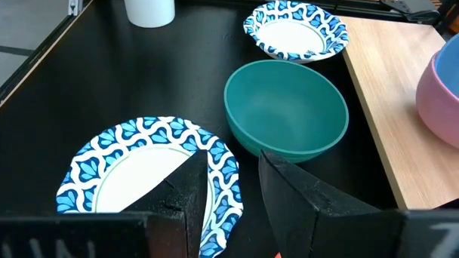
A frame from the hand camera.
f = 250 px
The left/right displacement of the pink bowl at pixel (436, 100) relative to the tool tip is 22.8 cm right.
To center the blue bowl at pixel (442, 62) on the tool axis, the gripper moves 26.2 cm right and 2.1 cm up.
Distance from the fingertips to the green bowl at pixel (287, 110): 26.7 cm.
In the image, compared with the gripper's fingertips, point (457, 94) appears higher.
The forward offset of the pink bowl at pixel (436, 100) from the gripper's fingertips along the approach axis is 16.2 cm.
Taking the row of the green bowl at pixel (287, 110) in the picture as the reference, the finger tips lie below it.
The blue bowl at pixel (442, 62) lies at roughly 29.5 cm from the camera.
